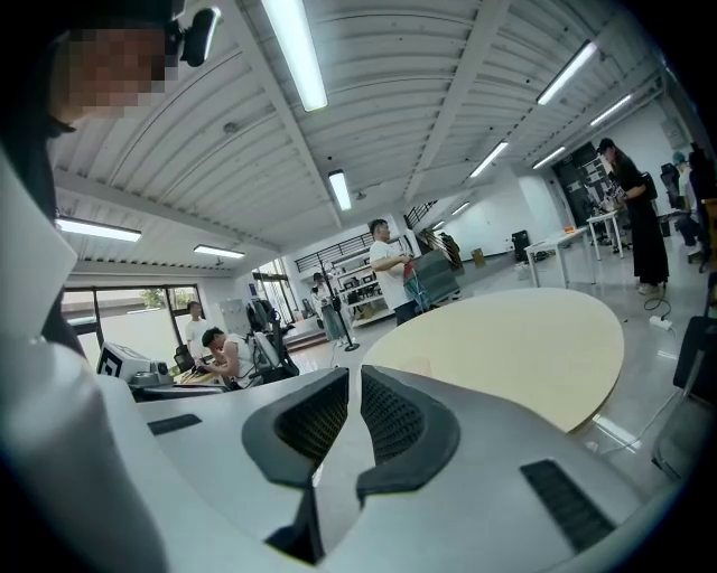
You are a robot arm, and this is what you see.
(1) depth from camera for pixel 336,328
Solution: 352 centimetres
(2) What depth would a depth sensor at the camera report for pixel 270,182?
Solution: 214 centimetres
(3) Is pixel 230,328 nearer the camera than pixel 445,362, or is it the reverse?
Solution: pixel 445,362
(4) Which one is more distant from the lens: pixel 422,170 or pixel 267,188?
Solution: pixel 422,170
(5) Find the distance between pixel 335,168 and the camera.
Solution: 241 centimetres
